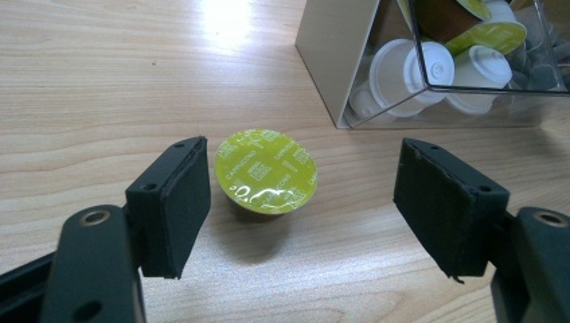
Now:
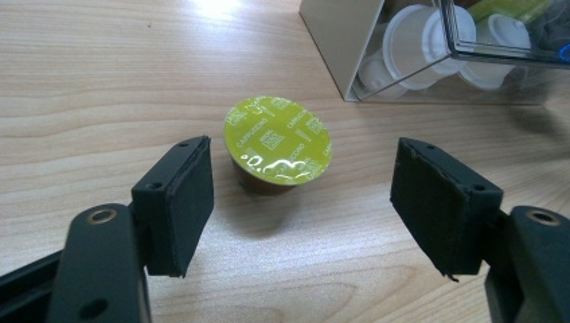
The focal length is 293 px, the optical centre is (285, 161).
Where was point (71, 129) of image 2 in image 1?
[78, 163]
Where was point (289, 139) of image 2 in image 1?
[276, 169]
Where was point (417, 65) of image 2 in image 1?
[401, 95]
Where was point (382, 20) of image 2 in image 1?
[368, 53]
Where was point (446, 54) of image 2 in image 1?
[424, 87]
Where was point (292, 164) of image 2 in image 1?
[278, 194]
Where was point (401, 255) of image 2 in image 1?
[390, 280]
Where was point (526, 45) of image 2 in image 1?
[507, 74]
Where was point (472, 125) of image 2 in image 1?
[465, 149]
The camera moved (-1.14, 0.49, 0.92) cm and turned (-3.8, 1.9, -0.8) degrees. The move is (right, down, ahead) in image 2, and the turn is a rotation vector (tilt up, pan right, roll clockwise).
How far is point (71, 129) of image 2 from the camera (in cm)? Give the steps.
In image 1: (78, 163)
Lens distortion: small
With the camera's turn undone = (78, 163) rotated by (3.8, -1.9, 0.8) degrees = (63, 140)
Parallax in y = 140 - 129 = 11 px
Pixels from centre = 140 - 161 = -21 px
Depth = (focal length * move down - pixels from centre * move ahead) / parallax = (293 * 0.49 - (-21) * 0.92) / 11 = (143.57 - (-19.32)) / 11 = 162.89 / 11 = 14.8 cm
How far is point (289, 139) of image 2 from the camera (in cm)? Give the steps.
In image 1: (276, 169)
Lens distortion: small
With the camera's turn undone = (276, 169) rotated by (3.8, -1.9, 0.8) degrees = (266, 149)
Parallax in x = 266 - 289 = -23 px
Pixels from centre = 266 - 285 = -19 px
Depth = (focal length * move right - pixels from centre * move ahead) / parallax = (293 * (-1.14) - (-19) * 0.92) / (-23) = (-334.02 - (-17.48)) / (-23) = -316.54 / (-23) = 13.8 cm
